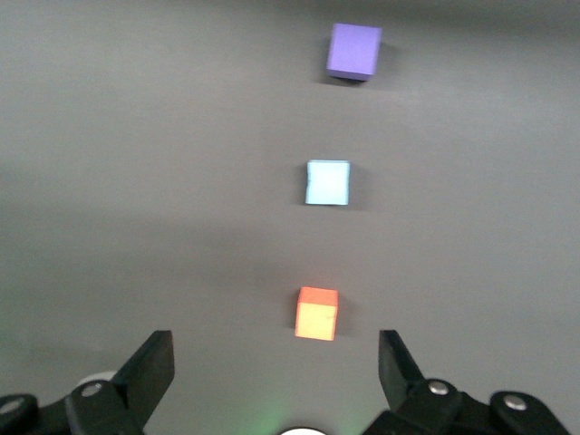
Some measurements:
Is the separation between the spot at <465, 123> and the camera under 100 centimetres?
A) No B) Yes
Answer:
B
Tell me the distance from the viewpoint to the spot at <232, 315>.
A) 124.5 centimetres B) 238.1 centimetres C) 65.1 centimetres D) 455.3 centimetres
Answer:
C
How distant is the spot at <33, 296> from the spot at <241, 384>?
A) 44.8 centimetres B) 16.6 centimetres C) 27.3 centimetres
Answer:
A
How far from the camera would you say the spot at <443, 45> is?
A) 21.6 centimetres B) 33.2 centimetres C) 51.2 centimetres
Answer:
C
depth from camera for the spot at <33, 296>
A) 21.6 centimetres B) 31.8 centimetres C) 69.1 centimetres D) 46.9 centimetres
Answer:
C
How far off is the spot at <419, 356> from whoever took this picture?
A) 27.5 centimetres B) 41.5 centimetres C) 62.7 centimetres D) 18.2 centimetres
Answer:
C
Are the camera and the spot at <133, 164> separated by more than 120 centimetres?
A) Yes B) No
Answer:
B
